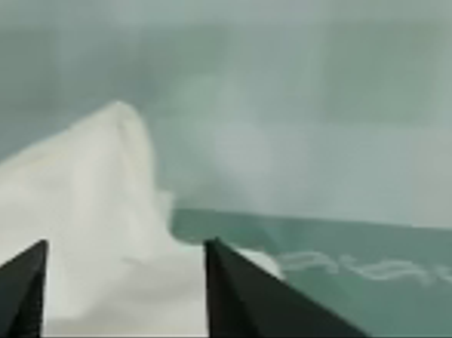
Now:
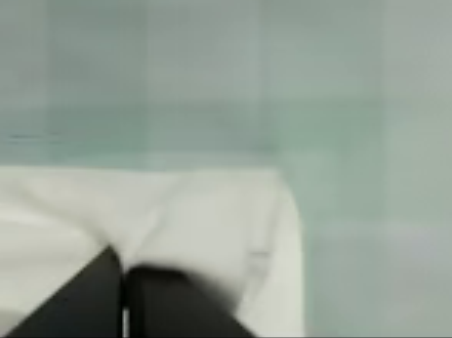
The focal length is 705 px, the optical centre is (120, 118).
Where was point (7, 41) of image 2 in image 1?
out of view
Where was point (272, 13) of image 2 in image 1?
out of view
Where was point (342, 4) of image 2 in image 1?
out of view
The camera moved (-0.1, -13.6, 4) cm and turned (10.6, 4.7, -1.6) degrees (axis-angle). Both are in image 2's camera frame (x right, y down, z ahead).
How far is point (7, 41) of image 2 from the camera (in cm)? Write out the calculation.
Same point in image 1: out of view, so can't triangulate
Depth ≈ 27.0 cm
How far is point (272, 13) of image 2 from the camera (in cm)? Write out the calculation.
Same point in image 1: out of view, so can't triangulate
Depth ≈ 23.8 cm
